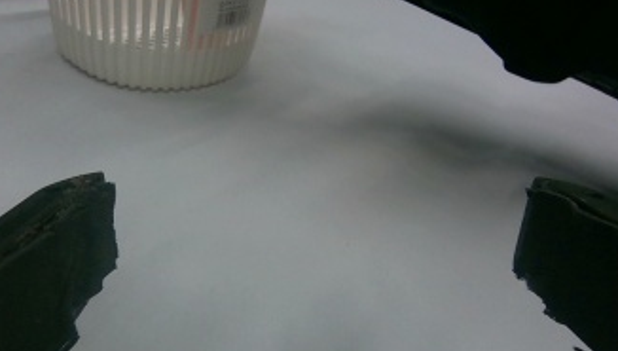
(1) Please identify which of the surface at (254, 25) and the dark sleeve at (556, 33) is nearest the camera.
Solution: dark sleeve at (556, 33)
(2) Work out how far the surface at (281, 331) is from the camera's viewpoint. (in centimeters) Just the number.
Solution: 16.8
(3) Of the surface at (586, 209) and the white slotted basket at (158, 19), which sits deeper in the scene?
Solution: white slotted basket at (158, 19)
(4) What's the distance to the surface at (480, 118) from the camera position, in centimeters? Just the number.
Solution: 38.2
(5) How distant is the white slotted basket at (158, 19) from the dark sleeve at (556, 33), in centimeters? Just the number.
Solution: 23.5
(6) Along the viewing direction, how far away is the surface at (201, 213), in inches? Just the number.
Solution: 8.0
